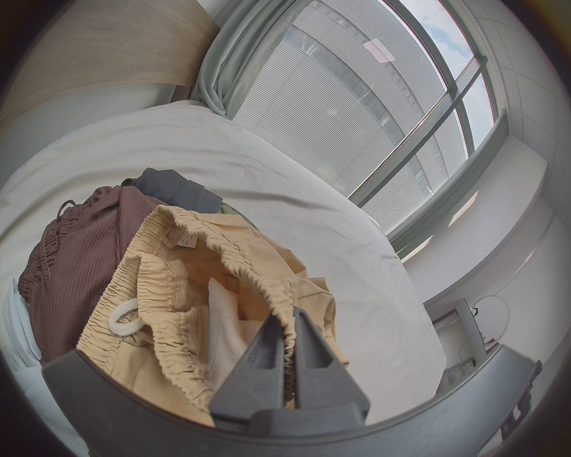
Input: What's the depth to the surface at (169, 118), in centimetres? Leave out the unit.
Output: 39.5
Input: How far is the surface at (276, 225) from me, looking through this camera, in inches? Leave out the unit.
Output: 14.8
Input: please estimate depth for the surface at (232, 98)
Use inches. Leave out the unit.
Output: 28.4
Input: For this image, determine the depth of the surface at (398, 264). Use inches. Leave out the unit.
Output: 39.4
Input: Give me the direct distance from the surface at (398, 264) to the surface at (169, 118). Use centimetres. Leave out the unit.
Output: 156.5
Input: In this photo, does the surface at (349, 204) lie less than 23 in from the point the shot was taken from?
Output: no
